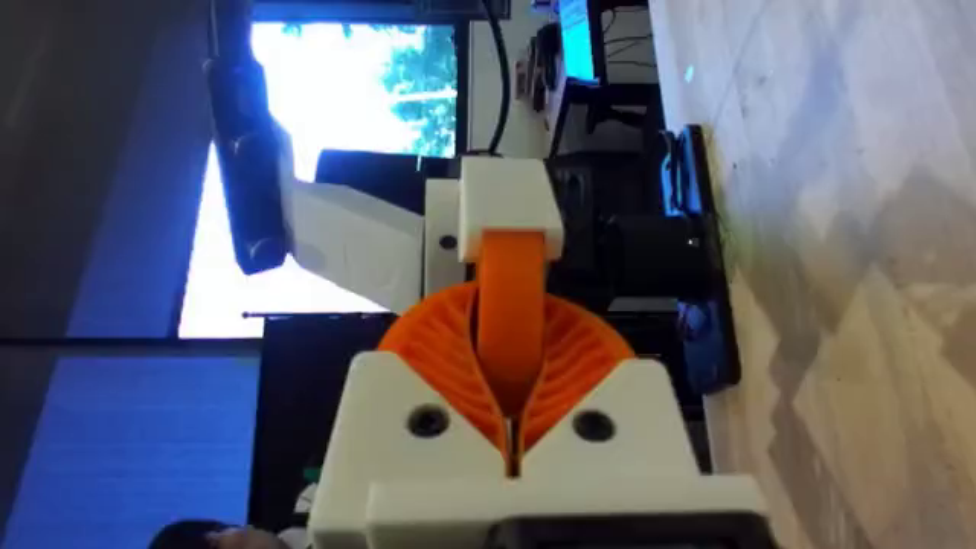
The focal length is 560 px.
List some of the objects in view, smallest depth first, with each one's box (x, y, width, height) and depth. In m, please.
1. blue computer monitor: [560, 0, 45, 85]; 1.006 m
2. bright window: [180, 23, 278, 314]; 3.446 m

